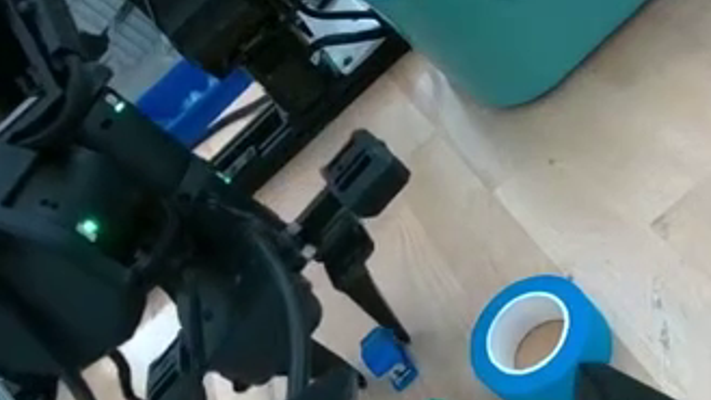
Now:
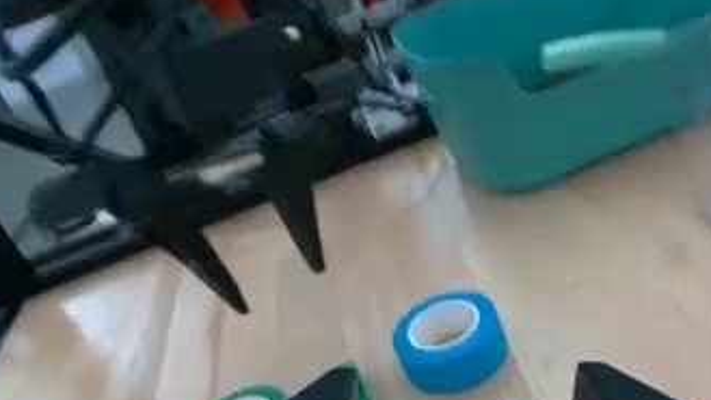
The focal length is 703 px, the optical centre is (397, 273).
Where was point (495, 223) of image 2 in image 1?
[525, 149]
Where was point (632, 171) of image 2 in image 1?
[669, 29]
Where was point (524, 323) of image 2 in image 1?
[617, 290]
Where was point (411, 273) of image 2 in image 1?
[452, 246]
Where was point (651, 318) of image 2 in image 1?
out of view
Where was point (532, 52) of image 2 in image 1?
out of view
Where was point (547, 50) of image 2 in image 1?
out of view
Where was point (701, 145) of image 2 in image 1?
out of view
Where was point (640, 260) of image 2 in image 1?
out of view
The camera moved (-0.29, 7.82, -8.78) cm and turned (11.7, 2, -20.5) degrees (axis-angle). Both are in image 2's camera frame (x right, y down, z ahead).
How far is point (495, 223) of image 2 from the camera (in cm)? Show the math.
Match in image 1: (525, 149)
Lens distortion: small
Without the rotation = (525, 149) rotated by (-11.7, -2, 20.5) degrees = (509, 339)
Shift in y = 339 - 223 = 116 px
Pixels from centre = 339 - 273 = 66 px
Depth = (focal length · move down - pixels from centre · move ahead) / shift = (703 · 7.82 - 66 · (-8.78)) / 116 = (5497.46 - (-579.48)) / 116 = 6076.94 / 116 = 52.4 cm
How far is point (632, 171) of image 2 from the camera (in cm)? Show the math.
Match in image 1: (669, 29)
Lens distortion: small
Without the rotation = (669, 29) rotated by (-11.7, -2, 20.5) degrees = (673, 280)
Shift in y = 280 - 171 = 109 px
Pixels from centre = 280 - 273 = 7 px
Depth = (focal length · move down - pixels from centre · move ahead) / shift = (703 · 7.82 - 7 · (-8.78)) / 109 = (5497.46 - (-61.46)) / 109 = 5558.92 / 109 = 51.0 cm
